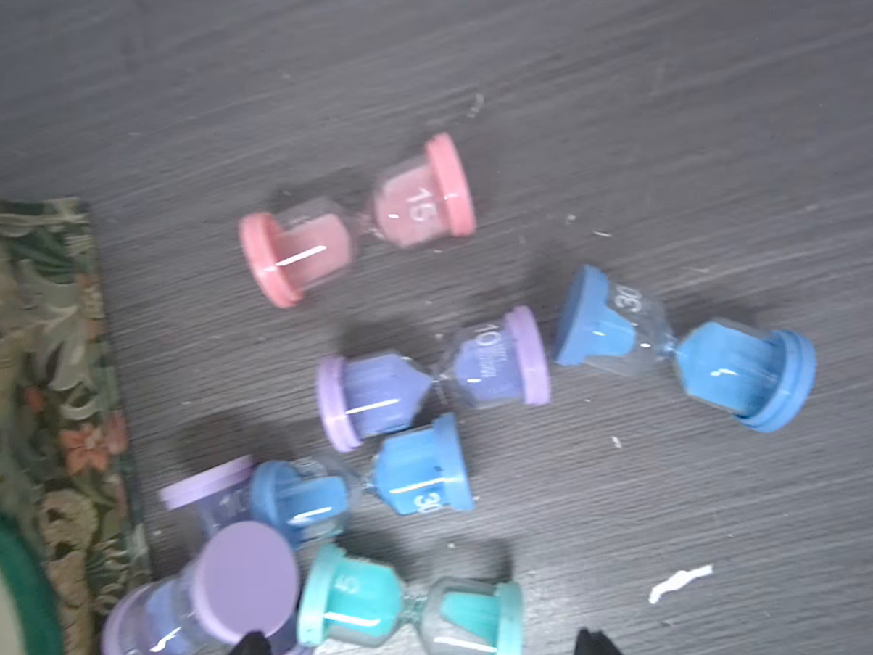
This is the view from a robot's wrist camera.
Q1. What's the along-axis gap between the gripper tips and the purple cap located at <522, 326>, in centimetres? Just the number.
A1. 13.8

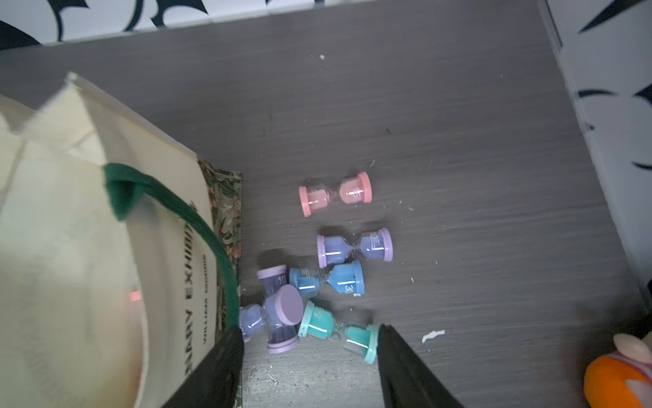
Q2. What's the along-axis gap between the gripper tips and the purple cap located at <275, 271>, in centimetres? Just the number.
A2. 18.1

